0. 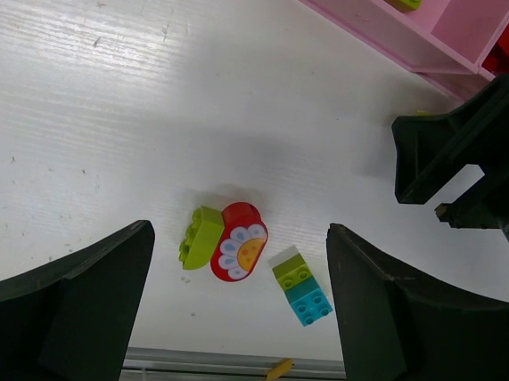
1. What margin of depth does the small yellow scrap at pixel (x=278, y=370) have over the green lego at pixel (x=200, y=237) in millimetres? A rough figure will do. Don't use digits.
one hundred eight millimetres
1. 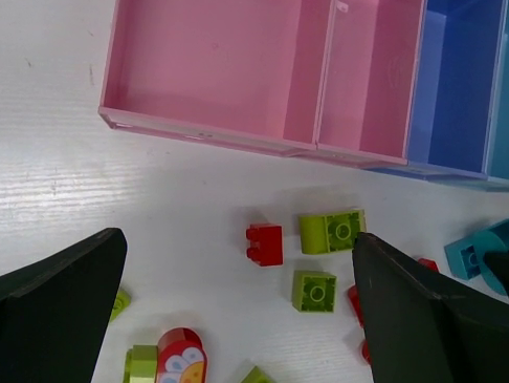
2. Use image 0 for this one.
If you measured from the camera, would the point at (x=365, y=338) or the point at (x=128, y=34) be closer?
the point at (x=365, y=338)
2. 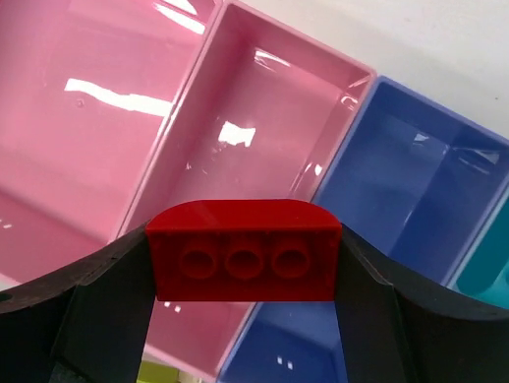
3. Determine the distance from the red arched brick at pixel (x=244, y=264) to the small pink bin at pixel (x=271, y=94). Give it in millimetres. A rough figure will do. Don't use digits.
one hundred thirty-nine millimetres
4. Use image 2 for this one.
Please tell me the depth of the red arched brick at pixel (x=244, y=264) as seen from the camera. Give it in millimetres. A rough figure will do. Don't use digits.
one hundred twenty-five millimetres
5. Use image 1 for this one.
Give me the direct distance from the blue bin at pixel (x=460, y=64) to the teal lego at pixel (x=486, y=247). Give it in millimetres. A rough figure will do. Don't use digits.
one hundred sixty-eight millimetres
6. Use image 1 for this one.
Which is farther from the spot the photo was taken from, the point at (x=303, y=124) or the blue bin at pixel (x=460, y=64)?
the blue bin at pixel (x=460, y=64)
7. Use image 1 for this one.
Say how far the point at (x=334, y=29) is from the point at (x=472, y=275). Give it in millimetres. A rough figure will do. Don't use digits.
two hundred sixty-three millimetres
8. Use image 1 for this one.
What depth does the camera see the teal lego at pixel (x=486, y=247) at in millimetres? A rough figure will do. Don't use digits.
three hundred seventy-two millimetres
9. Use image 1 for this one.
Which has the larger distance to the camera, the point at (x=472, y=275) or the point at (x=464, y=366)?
the point at (x=472, y=275)
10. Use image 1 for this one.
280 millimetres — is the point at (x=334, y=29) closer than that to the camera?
no
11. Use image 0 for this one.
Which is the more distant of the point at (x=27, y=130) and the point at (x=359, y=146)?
the point at (x=359, y=146)
